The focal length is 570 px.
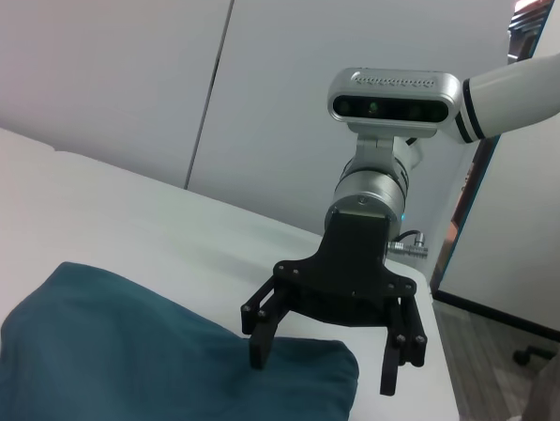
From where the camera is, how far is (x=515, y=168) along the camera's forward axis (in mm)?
2659

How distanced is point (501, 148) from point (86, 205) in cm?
233.2

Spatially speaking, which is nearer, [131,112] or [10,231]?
[10,231]

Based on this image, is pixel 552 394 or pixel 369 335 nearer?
pixel 369 335

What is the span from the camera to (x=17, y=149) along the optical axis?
0.83 metres

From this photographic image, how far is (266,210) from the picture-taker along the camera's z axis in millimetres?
902

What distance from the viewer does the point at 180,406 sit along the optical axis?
34.5 centimetres

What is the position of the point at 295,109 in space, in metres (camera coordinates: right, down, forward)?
(0.024, -0.152, 0.861)

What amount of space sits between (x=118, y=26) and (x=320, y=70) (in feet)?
1.03

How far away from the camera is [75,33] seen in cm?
88.0

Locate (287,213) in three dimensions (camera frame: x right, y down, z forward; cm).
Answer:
(1.2, 0.5, 89.9)

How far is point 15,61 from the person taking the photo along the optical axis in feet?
2.97

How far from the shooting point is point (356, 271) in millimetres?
368

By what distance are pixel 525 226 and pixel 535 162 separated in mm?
302

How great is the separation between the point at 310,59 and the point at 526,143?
2.08m

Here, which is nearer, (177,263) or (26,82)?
(177,263)

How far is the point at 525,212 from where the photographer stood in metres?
2.70

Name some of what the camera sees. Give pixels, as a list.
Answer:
- cloth (119,357)
